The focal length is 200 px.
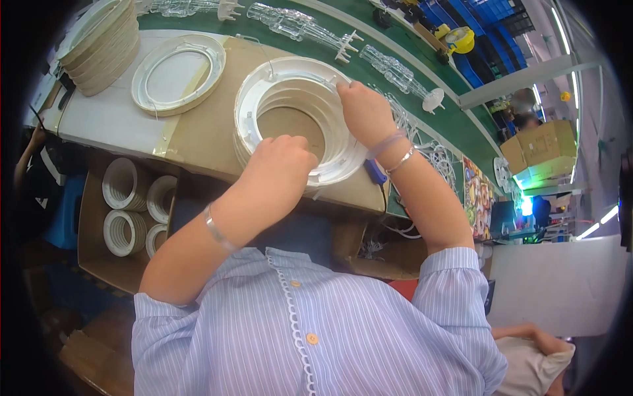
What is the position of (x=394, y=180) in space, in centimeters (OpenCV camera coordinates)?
(9.7, -2.7, 27.1)

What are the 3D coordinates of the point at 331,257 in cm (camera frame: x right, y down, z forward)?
(1.8, 17.1, 58.6)

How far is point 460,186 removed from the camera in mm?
654

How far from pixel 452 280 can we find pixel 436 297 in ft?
0.095

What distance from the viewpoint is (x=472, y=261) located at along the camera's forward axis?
218 mm

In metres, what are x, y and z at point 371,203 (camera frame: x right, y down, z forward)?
(0.107, 0.009, 0.459)

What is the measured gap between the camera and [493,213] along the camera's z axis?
0.786 metres

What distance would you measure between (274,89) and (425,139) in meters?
0.521

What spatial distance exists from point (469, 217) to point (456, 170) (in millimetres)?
204

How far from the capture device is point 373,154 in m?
0.272

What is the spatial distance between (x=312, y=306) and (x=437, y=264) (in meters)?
0.178

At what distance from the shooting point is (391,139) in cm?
25.1

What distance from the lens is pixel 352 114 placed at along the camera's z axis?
10.61 inches

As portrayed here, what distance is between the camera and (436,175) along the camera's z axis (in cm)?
24.6

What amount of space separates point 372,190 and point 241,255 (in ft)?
1.077

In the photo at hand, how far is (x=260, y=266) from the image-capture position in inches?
12.44

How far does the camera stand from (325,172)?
1.016 ft
